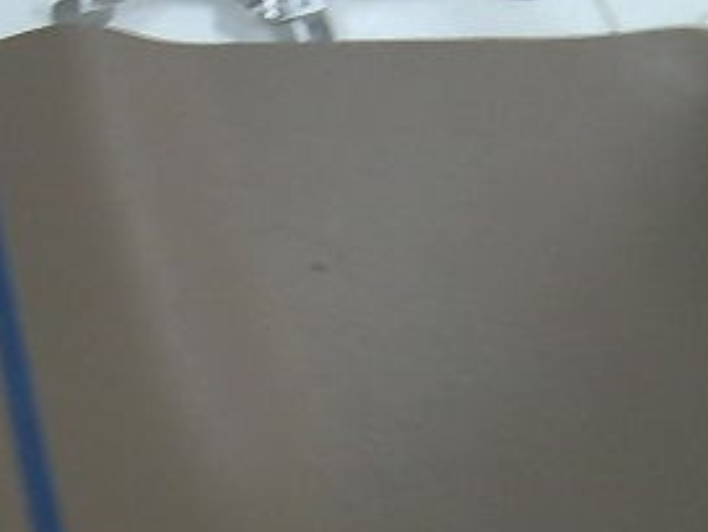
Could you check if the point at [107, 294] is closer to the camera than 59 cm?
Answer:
Yes.
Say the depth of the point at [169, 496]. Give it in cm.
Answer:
38.2
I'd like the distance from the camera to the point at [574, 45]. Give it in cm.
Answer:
57.5
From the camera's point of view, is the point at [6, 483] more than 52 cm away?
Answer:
No.
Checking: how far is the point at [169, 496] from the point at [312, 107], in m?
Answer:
0.191
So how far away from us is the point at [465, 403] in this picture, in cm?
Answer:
44.0
